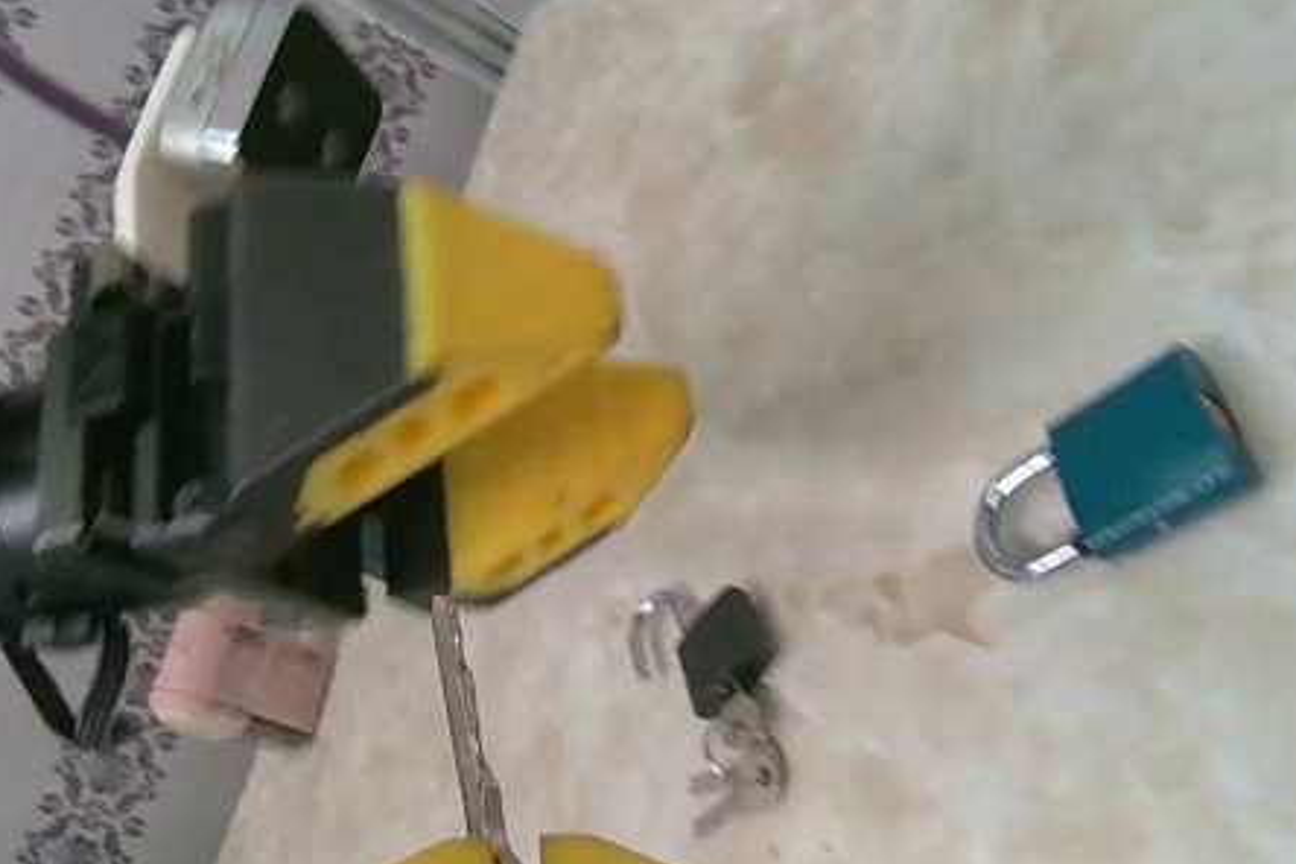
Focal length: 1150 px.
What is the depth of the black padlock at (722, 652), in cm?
35.0
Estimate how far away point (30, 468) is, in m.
0.23
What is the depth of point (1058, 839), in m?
0.24
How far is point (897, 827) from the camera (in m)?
0.28
